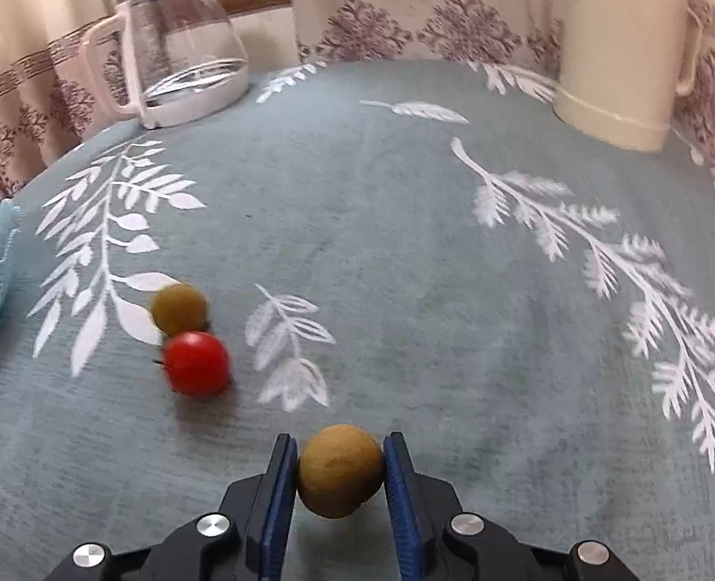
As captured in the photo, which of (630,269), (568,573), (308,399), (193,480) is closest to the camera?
(568,573)

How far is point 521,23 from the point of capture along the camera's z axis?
0.462 metres

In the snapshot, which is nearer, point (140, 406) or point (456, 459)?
point (456, 459)

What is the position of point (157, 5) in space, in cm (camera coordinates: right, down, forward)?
(-22.3, -34.1, 36.2)

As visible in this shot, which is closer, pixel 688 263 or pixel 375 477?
pixel 375 477

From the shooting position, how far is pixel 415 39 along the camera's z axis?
0.539 m

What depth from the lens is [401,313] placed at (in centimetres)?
18.7

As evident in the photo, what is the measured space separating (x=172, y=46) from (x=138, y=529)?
50.9 cm

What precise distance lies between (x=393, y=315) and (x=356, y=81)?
368mm

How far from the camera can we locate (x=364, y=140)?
0.319 meters

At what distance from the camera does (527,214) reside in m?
0.233

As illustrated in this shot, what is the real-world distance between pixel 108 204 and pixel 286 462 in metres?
0.308

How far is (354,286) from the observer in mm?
202

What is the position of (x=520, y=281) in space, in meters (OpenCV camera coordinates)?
(0.080, -0.006, 0.194)

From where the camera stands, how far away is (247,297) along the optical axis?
20.4cm

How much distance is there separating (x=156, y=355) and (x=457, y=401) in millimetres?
139

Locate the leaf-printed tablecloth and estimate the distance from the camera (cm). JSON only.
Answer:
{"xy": [412, 231], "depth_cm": 23.0}

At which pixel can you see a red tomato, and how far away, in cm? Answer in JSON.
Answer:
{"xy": [196, 362], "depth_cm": 15.3}

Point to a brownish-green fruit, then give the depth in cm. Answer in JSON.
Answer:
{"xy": [339, 470], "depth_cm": 10.2}

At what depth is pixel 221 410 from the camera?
156mm
